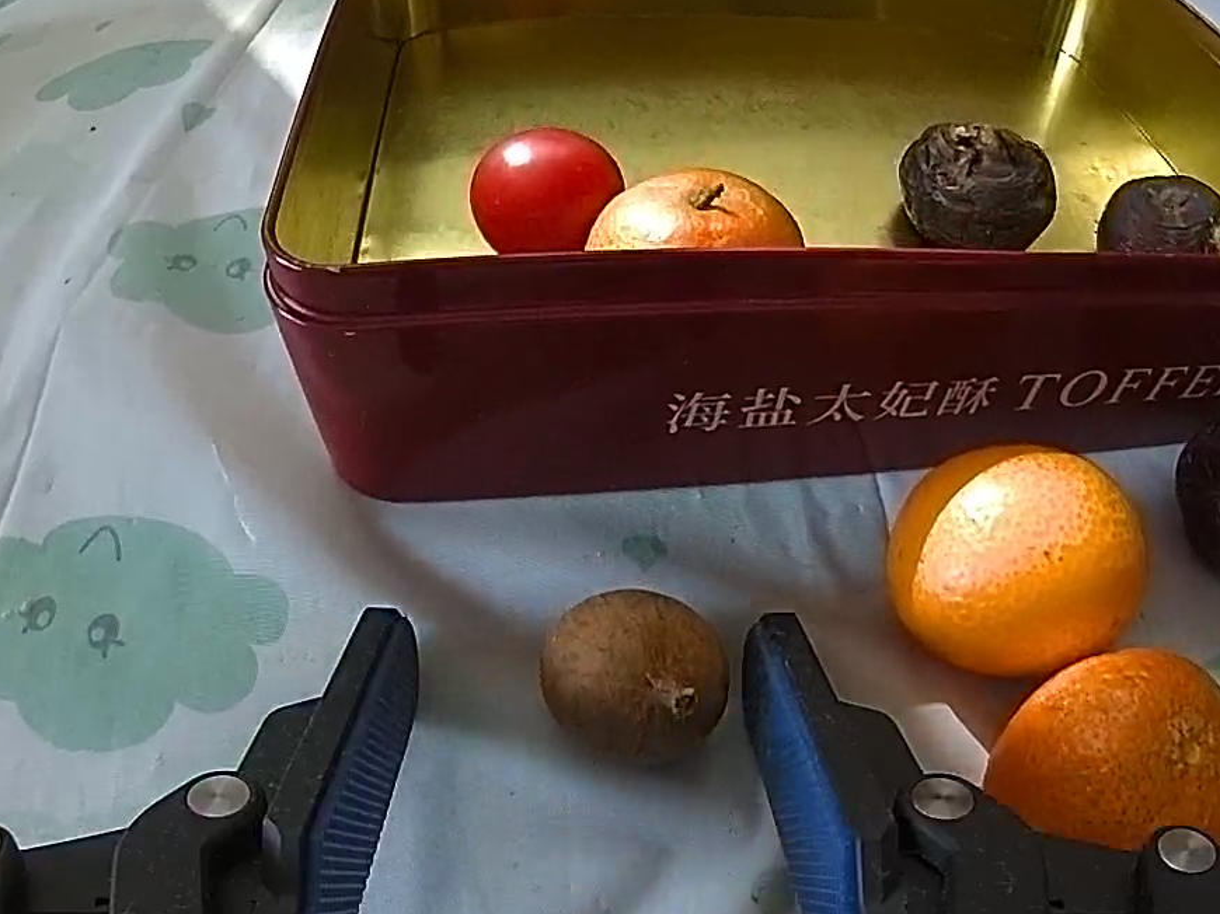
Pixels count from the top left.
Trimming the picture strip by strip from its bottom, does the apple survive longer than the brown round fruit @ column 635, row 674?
yes
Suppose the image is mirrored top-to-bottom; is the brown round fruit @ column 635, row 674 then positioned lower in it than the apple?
no
